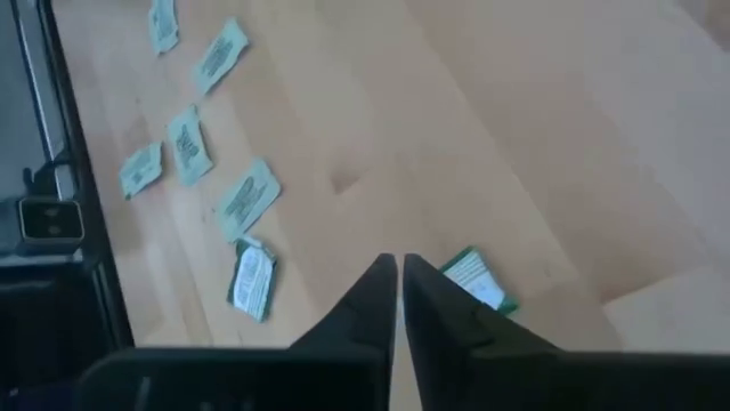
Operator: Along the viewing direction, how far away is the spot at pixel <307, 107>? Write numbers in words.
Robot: ten inches
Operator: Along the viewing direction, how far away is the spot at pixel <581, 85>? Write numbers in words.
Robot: seven inches
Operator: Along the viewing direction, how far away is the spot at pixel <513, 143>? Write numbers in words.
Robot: seven inches
